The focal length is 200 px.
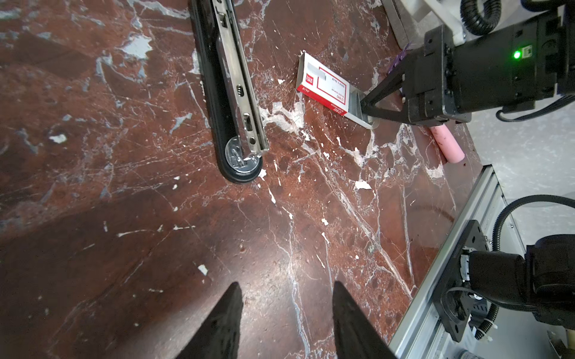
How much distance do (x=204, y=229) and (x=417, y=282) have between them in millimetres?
277

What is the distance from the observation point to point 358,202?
0.24m

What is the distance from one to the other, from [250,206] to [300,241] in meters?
0.06

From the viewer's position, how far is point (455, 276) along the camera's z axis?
0.955 ft

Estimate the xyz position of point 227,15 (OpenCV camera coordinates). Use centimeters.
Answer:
(-4.7, -12.1, 16.0)

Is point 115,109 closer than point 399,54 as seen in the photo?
Yes

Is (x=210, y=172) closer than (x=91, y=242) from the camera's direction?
No

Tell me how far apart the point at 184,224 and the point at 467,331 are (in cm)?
41.8

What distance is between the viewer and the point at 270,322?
0.528 feet

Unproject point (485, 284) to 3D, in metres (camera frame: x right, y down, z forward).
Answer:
(0.279, 0.138, 0.282)

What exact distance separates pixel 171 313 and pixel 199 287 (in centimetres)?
2.0

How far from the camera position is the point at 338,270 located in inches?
8.05

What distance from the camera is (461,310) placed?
278 mm

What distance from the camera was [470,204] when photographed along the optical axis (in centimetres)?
39.3

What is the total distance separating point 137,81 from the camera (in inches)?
5.64

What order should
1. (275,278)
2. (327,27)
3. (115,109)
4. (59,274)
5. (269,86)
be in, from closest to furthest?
(59,274), (115,109), (275,278), (269,86), (327,27)

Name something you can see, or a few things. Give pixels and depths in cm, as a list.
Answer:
- pink-and-purple stick [446,142]: 35.1 cm

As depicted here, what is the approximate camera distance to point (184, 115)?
156 mm
